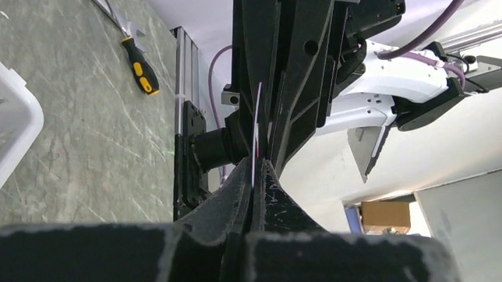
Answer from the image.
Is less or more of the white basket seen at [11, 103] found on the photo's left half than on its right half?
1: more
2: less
1: more

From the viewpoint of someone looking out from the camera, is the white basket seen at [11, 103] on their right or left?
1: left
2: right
1: left

